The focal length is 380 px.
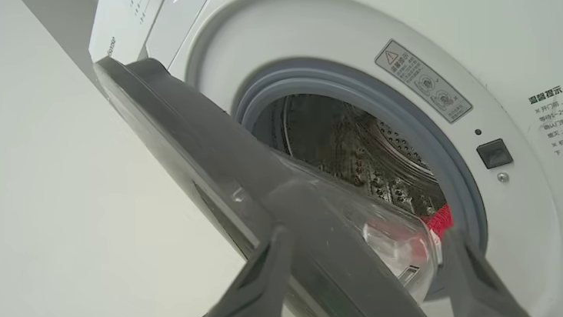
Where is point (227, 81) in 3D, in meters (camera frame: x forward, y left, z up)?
(0.434, 0.057, 0.083)

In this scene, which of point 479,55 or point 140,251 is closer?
point 479,55

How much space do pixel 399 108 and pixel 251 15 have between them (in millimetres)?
158

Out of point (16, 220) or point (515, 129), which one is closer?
point (515, 129)

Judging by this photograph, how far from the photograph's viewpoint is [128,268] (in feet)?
5.986

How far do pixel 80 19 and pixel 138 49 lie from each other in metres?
1.627

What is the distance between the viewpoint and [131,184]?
5.882ft

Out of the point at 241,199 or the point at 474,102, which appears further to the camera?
the point at 474,102

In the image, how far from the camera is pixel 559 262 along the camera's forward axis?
26.8cm

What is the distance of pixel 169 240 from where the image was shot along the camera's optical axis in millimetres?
1842

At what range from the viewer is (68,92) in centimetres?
172.1

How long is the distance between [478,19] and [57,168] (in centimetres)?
184.2

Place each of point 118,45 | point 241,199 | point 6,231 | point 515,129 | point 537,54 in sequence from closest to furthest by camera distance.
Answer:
point 241,199 → point 537,54 → point 515,129 → point 118,45 → point 6,231

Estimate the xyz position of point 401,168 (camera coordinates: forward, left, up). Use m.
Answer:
(0.728, -0.239, -0.020)

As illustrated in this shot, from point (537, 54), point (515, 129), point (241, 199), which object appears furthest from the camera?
point (515, 129)

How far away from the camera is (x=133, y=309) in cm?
184.9

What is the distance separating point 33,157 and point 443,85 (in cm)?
182.3

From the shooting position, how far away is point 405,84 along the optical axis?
287 mm

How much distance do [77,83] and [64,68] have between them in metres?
0.070

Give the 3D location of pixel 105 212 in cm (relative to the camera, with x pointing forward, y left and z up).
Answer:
(178.7, 74.9, -24.1)

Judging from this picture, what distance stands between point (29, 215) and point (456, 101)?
6.185ft

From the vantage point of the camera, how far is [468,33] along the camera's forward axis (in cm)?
21.9

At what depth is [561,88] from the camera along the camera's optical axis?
0.647 feet
